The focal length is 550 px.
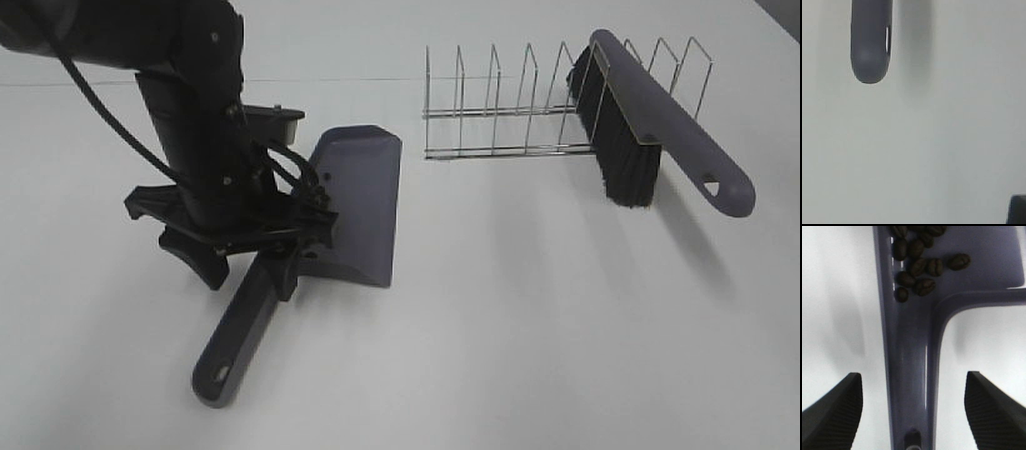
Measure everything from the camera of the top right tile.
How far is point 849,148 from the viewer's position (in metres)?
0.42

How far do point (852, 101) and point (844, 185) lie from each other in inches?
2.60

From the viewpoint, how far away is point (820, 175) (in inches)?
16.16

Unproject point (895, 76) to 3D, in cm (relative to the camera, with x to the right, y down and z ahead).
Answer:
(-1.4, -2.8, 43.1)

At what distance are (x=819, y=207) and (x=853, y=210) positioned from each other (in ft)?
0.09

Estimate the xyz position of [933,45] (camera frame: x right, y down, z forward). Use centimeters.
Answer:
(1.5, -5.2, 43.8)

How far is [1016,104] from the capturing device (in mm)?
427

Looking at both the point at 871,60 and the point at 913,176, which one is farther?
the point at 913,176

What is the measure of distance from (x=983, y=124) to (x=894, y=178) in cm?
7.8

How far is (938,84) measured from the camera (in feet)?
1.41

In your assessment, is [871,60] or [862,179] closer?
[871,60]

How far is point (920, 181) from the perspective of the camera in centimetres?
41.0

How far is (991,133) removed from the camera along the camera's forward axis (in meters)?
0.42

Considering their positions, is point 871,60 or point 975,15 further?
point 975,15

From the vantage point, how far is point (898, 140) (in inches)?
16.46

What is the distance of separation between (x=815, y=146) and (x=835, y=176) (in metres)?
0.03

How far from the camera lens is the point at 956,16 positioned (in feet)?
1.46

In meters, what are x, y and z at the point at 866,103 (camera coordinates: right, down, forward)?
(-0.037, -0.007, 0.426)

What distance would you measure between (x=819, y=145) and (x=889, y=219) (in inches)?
3.05

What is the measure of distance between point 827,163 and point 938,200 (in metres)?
0.09

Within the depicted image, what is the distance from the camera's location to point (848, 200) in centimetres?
40.6
